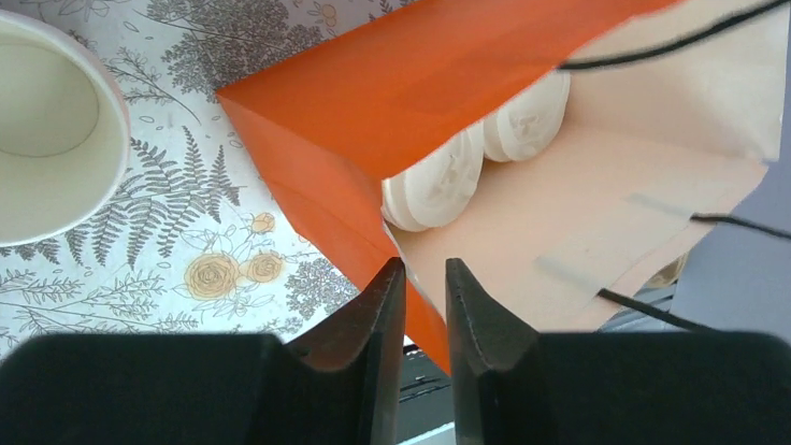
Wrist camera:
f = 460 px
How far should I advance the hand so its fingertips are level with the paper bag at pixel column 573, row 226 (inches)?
The axial distance from the jaws to the paper bag at pixel column 573, row 226 is 3.2 inches.
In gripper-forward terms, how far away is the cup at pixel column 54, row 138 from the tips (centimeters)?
For the fingertips to be even with the cup at pixel column 54, row 138, the arm must advance 11.5 centimeters.
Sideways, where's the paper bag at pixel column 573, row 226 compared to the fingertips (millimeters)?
The lateral shift required before the jaws line up with the paper bag at pixel column 573, row 226 is 83 millimeters right.
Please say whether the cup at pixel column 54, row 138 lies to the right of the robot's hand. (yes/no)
no
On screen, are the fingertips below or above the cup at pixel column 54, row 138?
In the photo, the fingertips are below the cup at pixel column 54, row 138.
